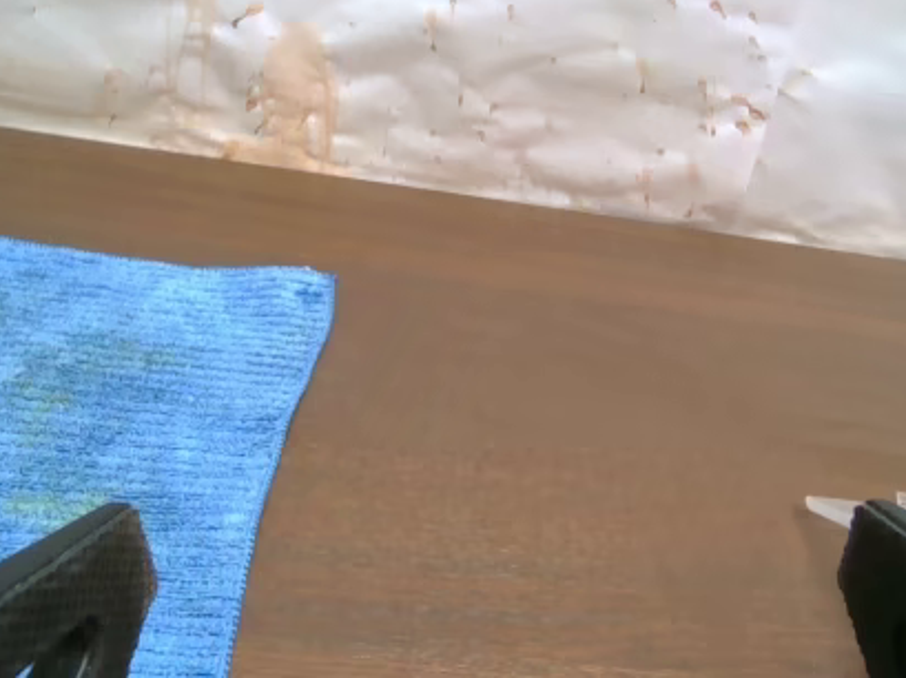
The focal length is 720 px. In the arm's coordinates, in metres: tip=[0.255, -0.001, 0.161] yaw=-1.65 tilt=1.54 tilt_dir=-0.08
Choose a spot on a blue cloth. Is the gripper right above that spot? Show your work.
Blue cloth: at (29, 382)
Going straight down, the gripper lands: below the picture
Offset right in the picture ≈ -0.201 m
Offset up in the picture ≈ 0.192 m
Picture right, in the arm's axes = (cos(yaw), sin(yaw)) = (cos(-1.65), sin(-1.65)) = (-0.079, -0.997)
Picture up, in the arm's axes = (-sin(yaw), cos(yaw)) = (0.997, -0.079)
Move = offset right * picture right + offset up * picture up = -0.201 * (-0.079, -0.997) + 0.192 * (0.997, -0.079) = (0.207, 0.185) m
New position = tip + move = (0.255, -0.001) + (0.207, 0.185) = (0.462, 0.184) m
Distance to move = sqrt(0.207^2 + 0.185^2) = 0.278 m
Lined up (within 0.02 m)? 0.278 >= 0.02, so no
